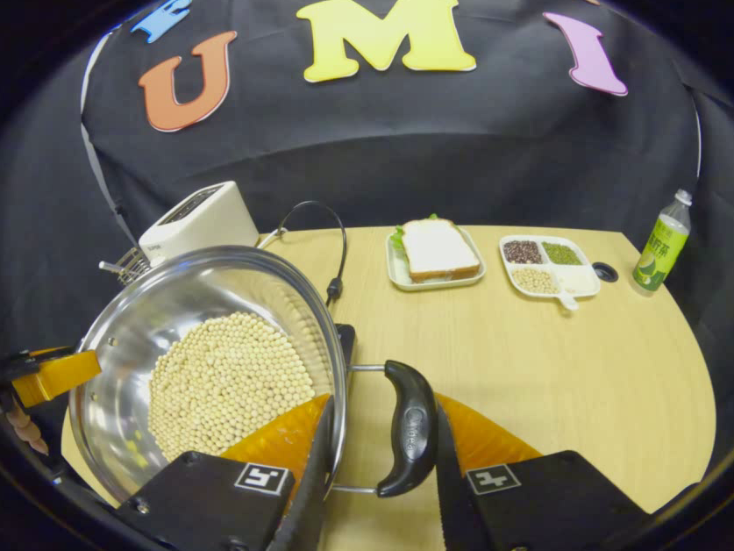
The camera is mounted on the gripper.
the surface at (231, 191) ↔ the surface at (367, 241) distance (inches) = 11.2
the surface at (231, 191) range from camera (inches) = 18.3
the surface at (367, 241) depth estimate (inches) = 20.3
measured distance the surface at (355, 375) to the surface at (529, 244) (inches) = 14.9
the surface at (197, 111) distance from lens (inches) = 18.6
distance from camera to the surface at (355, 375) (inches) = 12.0
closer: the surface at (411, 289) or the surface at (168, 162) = surface at (411, 289)
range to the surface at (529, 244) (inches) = 17.1
